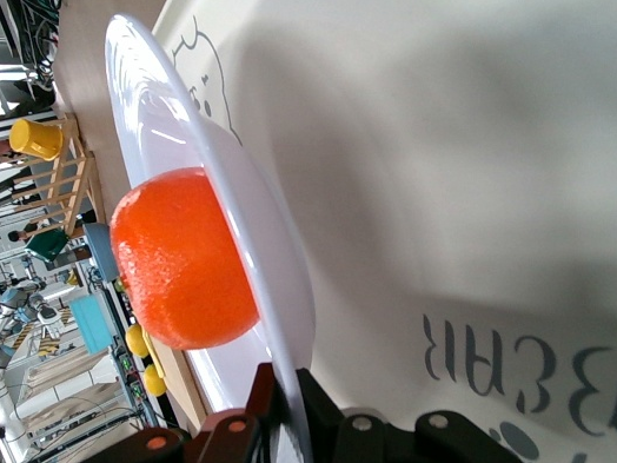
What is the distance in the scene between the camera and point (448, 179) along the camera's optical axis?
0.145 m

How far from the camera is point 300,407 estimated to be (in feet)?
0.414

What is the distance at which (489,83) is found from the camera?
121 mm

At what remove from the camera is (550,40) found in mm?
104

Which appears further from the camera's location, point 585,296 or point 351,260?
point 351,260

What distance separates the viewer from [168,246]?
0.157 m

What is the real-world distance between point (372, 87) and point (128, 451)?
0.132 meters

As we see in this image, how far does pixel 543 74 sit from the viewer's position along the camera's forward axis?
108mm

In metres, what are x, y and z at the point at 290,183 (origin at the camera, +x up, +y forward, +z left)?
(0.025, 0.234, 0.009)

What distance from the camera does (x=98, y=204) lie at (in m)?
1.042

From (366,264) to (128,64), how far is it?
13.0cm

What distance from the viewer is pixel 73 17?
62.5cm

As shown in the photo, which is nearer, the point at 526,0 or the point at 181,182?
the point at 526,0

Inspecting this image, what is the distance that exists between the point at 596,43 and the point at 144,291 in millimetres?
149

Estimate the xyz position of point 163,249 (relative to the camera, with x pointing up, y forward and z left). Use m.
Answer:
(-0.006, 0.157, 0.049)

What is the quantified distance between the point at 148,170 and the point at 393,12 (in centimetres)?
15.8

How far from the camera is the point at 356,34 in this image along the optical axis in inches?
6.22

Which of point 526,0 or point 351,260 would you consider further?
point 351,260

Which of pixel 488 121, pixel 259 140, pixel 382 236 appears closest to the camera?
pixel 488 121

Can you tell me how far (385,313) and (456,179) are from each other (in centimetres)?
8.1

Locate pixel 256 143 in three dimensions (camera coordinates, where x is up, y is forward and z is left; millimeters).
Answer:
(49, 252, 29)

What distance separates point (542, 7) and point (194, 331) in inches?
5.60

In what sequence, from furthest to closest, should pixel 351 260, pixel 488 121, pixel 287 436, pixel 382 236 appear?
pixel 351 260 > pixel 382 236 > pixel 287 436 > pixel 488 121
